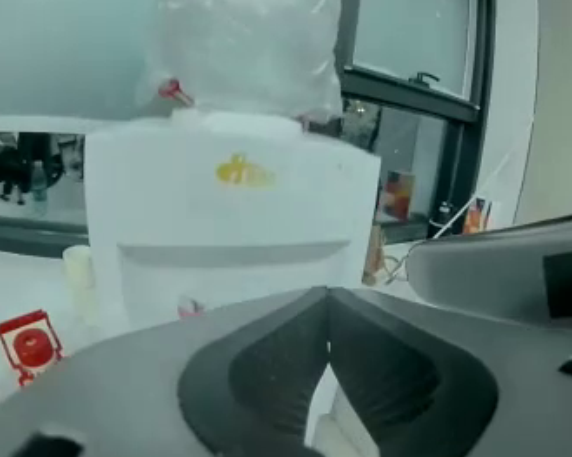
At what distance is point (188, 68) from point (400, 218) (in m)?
1.467

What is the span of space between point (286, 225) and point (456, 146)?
1.349 metres

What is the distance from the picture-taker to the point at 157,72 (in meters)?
0.271

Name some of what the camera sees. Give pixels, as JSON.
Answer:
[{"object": "cup", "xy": [79, 277]}]

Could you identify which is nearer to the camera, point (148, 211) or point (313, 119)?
point (148, 211)

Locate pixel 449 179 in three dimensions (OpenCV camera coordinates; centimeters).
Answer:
(89.3, -23.5, 125.1)

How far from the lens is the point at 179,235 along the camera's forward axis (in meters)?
0.243

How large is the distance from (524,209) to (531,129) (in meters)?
0.369

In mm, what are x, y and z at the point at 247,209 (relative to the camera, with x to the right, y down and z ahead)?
(-36, -17, 249)

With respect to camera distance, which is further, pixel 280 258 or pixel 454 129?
pixel 454 129

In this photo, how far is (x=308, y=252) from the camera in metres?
0.297

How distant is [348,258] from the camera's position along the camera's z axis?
318mm

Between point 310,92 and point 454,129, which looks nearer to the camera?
point 310,92

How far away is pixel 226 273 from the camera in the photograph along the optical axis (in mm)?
278

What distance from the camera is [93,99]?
25.68 inches

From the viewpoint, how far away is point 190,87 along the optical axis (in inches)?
10.24

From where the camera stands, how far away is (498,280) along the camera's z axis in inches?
2.67

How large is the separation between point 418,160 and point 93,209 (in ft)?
5.211
